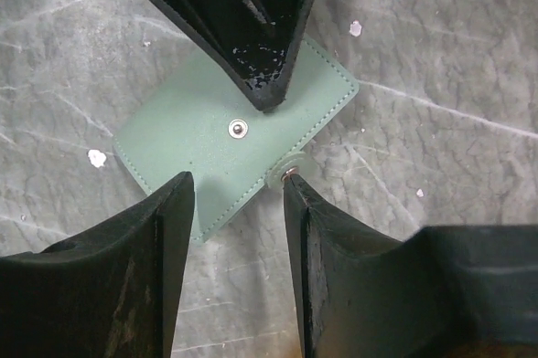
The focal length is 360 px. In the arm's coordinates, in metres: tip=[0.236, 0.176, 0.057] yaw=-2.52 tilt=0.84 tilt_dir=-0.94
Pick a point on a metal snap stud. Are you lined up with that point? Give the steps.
Metal snap stud: pixel (238, 127)
Spot straight below the gripper: (245, 172)
Gap right in the image ≈ -0.003 m
Gap up in the image ≈ 0.021 m
Image right, in the arm's axes = (cos(yaw), sin(yaw)) = (cos(-2.52), sin(-2.52)) = (-0.813, -0.582)
Image up, in the arm's axes = (-sin(yaw), cos(yaw)) = (0.582, -0.813)
Move = gap right · image right + gap up · image up = -0.003 · (-0.813, -0.582) + 0.021 · (0.582, -0.813) = (0.015, -0.015) m
Target = tip + move = (0.236, 0.176) + (0.015, -0.015) = (0.251, 0.161) m
Length of the move = √(0.015² + (-0.015)²) = 0.021 m
Lined up (within 0.02 m)? 0.021 ≥ 0.02, so no
